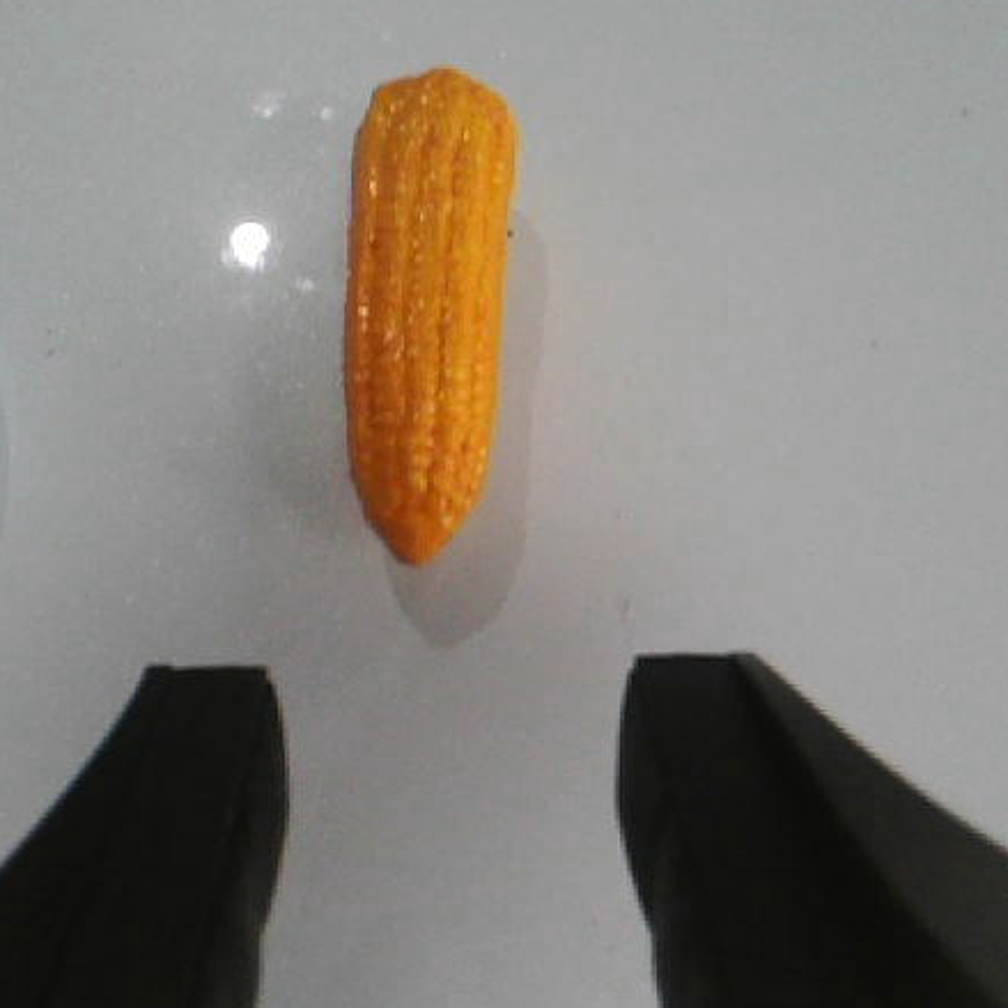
I'm curious how wide the corn at column 437, row 136 is.
1: 41 millimetres
2: 72 millimetres
1
